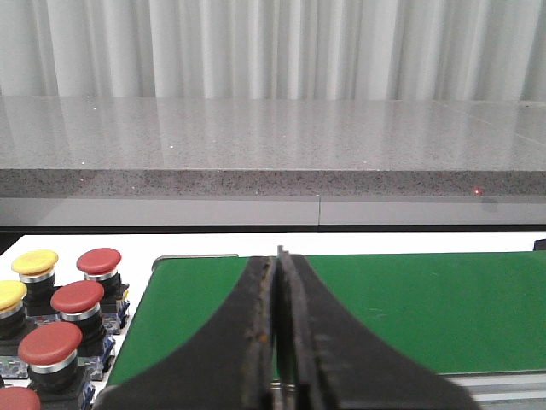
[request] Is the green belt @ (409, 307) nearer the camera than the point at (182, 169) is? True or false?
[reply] True
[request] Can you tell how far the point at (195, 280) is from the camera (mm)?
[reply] Depth: 360 mm.
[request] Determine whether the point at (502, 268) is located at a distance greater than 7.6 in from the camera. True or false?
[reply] True
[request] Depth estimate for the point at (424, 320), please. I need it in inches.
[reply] The camera is 12.2 in from the point at (424, 320).
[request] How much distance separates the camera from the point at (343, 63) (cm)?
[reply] About 111.2 cm from the camera.
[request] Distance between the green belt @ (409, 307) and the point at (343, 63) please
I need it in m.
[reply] It comes to 0.895 m.
